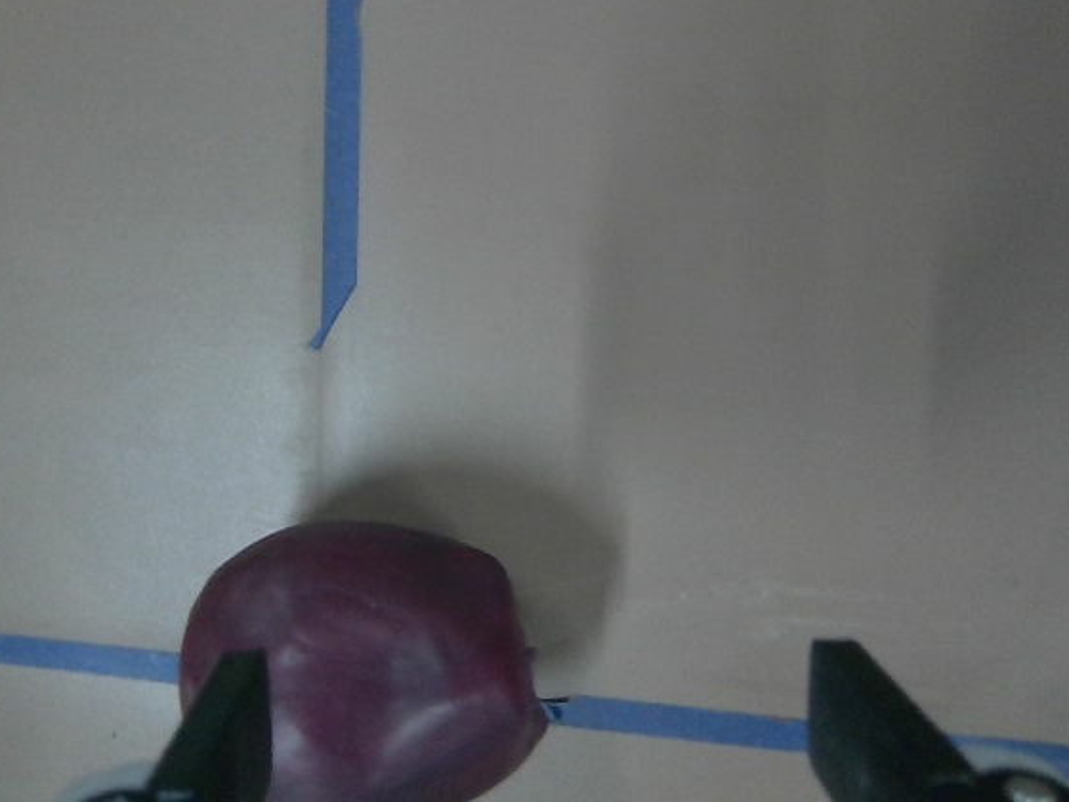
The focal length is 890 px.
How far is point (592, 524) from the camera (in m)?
0.243
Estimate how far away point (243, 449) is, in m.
0.256
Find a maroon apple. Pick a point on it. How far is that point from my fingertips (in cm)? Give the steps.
Where the fingertips would meet: pixel (533, 663), depth ≈ 16.0 cm
Maroon apple: pixel (384, 625), depth ≈ 19.8 cm
Ahead = object depth - fingertip depth = 19.8 - 16.0 = 3.8 cm
Right of the fingertips ≈ -3.0 cm
Down from the fingertips ≈ 0.5 cm
Total distance = √(ahead² + right² + down²) = √(3.8² + (-3.0)² + 0.5²) = 4.9 cm
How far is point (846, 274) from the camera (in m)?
0.225
